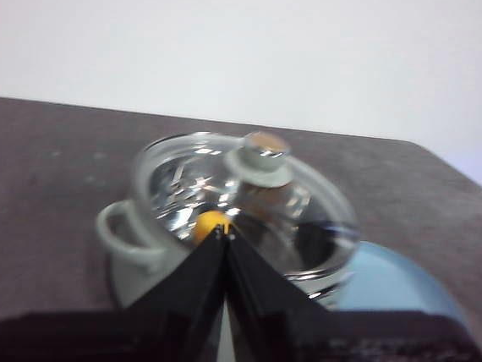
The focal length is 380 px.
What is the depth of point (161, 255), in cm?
31.3
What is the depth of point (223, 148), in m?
0.47
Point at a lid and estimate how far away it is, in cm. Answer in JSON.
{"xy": [294, 216], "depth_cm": 46.6}
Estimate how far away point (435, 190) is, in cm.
88.5
